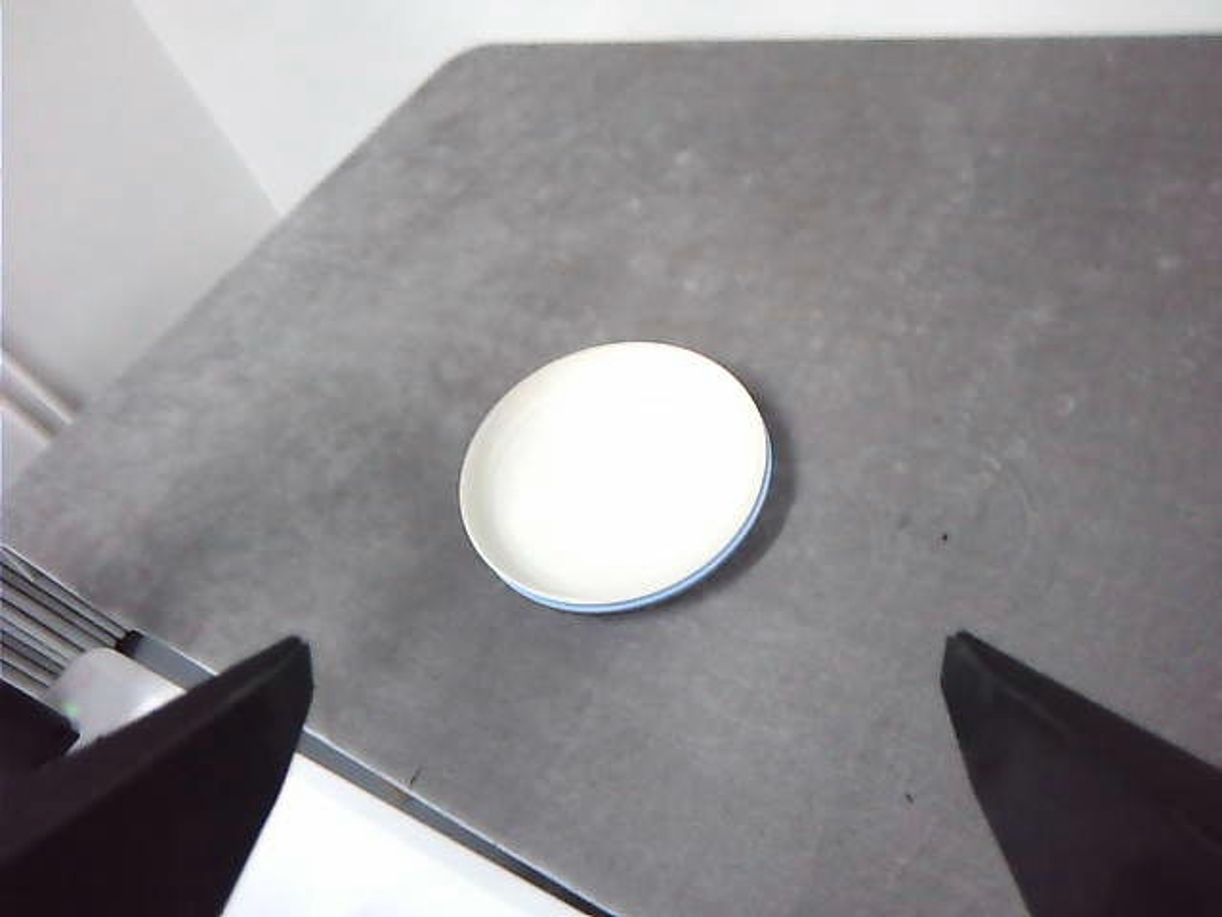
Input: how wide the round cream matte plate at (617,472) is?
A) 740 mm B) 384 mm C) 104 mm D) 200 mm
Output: D)
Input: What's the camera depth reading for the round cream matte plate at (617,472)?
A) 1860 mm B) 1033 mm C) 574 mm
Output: C)
